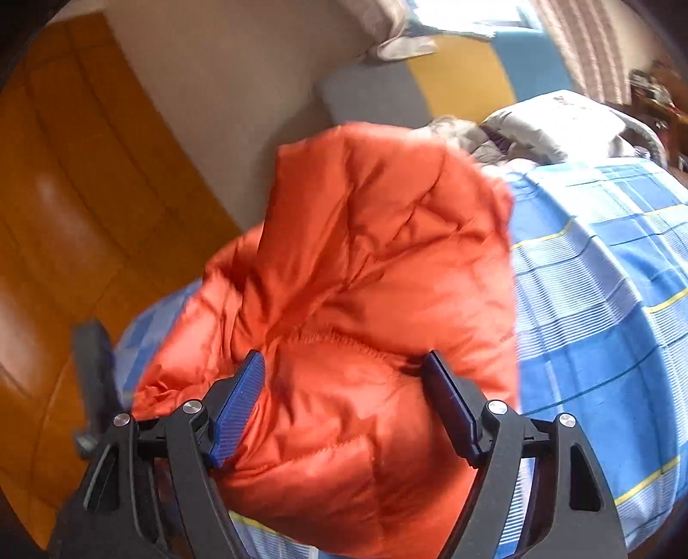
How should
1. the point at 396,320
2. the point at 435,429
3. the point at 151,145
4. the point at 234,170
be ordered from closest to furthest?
the point at 435,429 → the point at 396,320 → the point at 151,145 → the point at 234,170

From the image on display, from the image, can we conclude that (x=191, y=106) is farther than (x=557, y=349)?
Yes

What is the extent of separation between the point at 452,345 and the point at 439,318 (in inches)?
0.50

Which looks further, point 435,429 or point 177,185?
point 177,185

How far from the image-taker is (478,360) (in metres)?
0.10

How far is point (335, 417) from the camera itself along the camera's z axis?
88 mm

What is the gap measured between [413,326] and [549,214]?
0.34m

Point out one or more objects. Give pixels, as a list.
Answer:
- checked bed [602,301]

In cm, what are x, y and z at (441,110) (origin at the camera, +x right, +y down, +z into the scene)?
(36.4, -67.1, 78.3)

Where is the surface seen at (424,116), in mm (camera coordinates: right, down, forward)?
(299, -649, 812)

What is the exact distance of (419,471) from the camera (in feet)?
0.24

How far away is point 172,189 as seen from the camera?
1.16 metres

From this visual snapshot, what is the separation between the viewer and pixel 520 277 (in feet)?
0.85

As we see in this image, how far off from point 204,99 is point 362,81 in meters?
0.94

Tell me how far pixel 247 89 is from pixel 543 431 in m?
1.58

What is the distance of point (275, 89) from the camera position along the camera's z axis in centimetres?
103.3

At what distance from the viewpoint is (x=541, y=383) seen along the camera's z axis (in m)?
0.17

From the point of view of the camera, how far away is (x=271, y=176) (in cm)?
138.9
